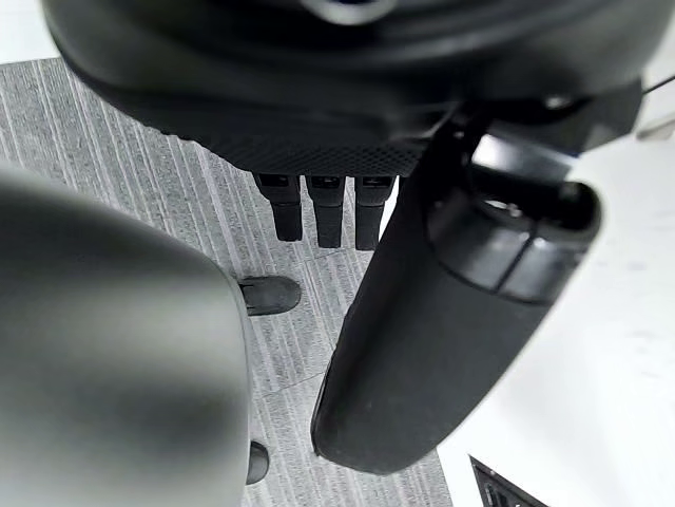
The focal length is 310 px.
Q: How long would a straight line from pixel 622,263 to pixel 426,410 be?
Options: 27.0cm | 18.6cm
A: 27.0cm
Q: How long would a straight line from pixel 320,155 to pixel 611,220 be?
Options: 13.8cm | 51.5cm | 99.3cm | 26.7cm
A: 26.7cm
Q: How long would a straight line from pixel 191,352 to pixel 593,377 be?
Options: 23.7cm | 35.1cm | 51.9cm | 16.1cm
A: 35.1cm
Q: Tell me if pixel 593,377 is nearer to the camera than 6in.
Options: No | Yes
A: No
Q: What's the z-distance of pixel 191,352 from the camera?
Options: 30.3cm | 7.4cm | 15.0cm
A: 7.4cm
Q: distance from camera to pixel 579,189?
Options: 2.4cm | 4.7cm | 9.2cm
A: 4.7cm
